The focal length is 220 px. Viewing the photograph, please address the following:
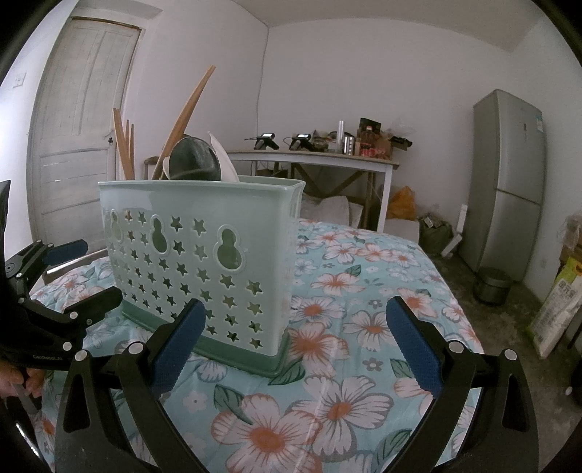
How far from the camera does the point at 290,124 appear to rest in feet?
7.801

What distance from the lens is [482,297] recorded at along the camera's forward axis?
1059 mm

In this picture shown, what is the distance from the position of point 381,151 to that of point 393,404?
183.4 centimetres

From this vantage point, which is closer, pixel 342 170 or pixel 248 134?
pixel 342 170

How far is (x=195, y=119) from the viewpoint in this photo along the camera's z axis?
1786 millimetres

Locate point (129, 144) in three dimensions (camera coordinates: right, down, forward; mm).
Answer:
(-192, -107, 187)

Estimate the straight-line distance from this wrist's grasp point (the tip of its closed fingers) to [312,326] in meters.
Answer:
0.105

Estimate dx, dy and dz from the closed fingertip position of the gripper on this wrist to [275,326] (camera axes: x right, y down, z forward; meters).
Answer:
(-0.015, 0.023, 0.012)

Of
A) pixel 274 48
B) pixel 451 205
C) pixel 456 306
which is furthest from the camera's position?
pixel 274 48

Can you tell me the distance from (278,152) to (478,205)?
1840mm

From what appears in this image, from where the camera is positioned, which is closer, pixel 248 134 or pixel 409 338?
pixel 409 338

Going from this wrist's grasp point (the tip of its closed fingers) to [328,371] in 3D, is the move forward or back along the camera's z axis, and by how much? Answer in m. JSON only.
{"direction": "forward", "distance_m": 0.031}

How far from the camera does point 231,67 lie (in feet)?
6.288

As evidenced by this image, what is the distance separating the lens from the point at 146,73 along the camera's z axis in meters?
1.102

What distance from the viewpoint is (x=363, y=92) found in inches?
77.16

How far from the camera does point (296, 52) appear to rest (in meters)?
2.100

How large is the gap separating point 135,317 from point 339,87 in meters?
2.633

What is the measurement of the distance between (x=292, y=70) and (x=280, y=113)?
2.030 ft

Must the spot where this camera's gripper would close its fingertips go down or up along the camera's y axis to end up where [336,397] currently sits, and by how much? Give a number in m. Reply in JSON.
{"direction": "down", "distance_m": 0.082}

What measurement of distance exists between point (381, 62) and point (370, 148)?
144.8 cm

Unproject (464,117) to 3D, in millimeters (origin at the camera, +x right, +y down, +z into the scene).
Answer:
(1751, -1250, 1584)

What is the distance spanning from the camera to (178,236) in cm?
13.2

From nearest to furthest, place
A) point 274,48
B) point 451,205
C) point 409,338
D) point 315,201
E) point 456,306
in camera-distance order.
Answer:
point 409,338 < point 456,306 < point 315,201 < point 451,205 < point 274,48

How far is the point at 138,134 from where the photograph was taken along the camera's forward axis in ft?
4.203

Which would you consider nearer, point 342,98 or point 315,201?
point 315,201

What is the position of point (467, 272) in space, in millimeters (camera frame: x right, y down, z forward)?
(1488, 308, 1516)

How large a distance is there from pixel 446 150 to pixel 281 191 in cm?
241.5
